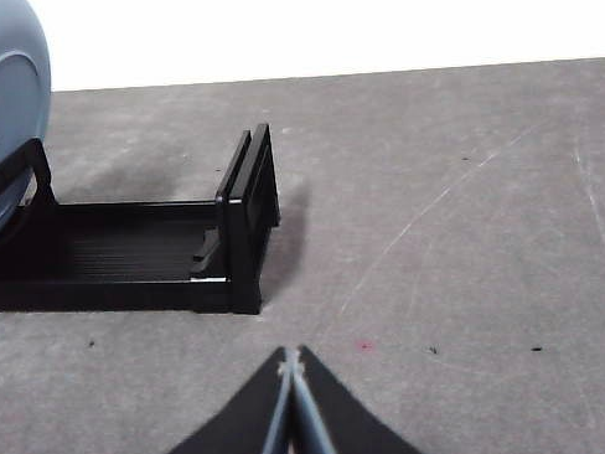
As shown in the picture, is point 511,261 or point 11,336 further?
point 511,261

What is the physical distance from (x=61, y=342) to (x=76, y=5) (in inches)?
22.63

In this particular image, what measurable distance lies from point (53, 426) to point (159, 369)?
58mm

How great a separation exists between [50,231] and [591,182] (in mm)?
425

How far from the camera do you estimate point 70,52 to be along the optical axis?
0.78 metres

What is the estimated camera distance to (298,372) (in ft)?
0.36

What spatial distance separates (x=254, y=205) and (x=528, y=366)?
0.588 feet

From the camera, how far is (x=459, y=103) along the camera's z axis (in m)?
0.63

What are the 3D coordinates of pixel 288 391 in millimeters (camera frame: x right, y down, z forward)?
(-3, 32, 107)

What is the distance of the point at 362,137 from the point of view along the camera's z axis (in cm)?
57.2

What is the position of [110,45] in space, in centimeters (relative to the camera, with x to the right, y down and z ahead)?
(-26.1, -24.7, 77.2)

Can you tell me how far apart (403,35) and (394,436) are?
0.73 metres

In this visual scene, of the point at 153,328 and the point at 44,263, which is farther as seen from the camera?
the point at 44,263

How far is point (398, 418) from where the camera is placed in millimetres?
265

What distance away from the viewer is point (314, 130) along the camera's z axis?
0.60 meters

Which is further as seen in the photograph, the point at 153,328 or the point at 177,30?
the point at 177,30

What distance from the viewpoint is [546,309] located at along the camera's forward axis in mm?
323

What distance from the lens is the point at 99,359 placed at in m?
0.31

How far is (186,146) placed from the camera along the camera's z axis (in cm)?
58.7

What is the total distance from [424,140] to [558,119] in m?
0.14

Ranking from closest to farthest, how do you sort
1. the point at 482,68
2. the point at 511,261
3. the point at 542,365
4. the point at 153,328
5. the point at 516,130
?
the point at 542,365
the point at 153,328
the point at 511,261
the point at 516,130
the point at 482,68

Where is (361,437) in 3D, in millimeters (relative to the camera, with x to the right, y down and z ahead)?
(9, 33, 86)

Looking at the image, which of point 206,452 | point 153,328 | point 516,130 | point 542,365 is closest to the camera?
point 206,452
